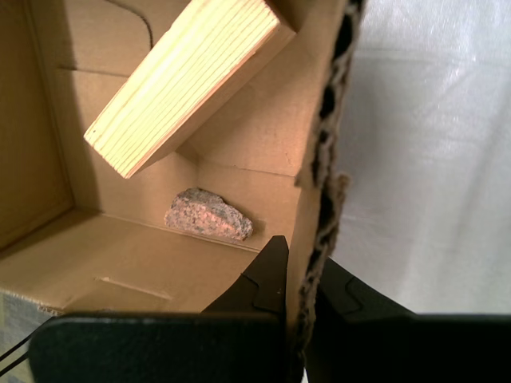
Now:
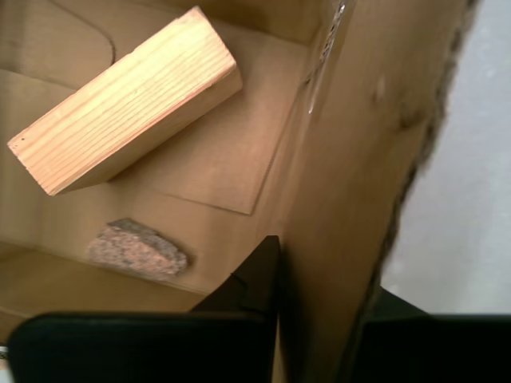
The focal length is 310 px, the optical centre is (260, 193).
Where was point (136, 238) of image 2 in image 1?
[204, 208]
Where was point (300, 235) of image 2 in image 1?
on the gripper
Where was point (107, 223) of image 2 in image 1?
[177, 195]
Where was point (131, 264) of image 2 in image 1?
[203, 231]
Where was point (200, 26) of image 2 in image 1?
out of view
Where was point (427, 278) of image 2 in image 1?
out of view
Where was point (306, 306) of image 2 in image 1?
on the gripper
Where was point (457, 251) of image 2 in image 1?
out of view
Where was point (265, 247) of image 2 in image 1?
on the gripper
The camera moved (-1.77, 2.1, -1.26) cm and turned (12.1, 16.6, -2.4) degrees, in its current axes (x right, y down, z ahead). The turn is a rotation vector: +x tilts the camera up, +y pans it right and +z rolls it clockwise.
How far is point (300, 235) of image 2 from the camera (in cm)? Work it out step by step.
Same point in image 1: it moves with the camera, so can't triangulate
Depth ≈ 9.0 cm
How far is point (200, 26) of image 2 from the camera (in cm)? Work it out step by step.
Same point in image 1: out of view, so can't triangulate
Depth ≈ 16.0 cm
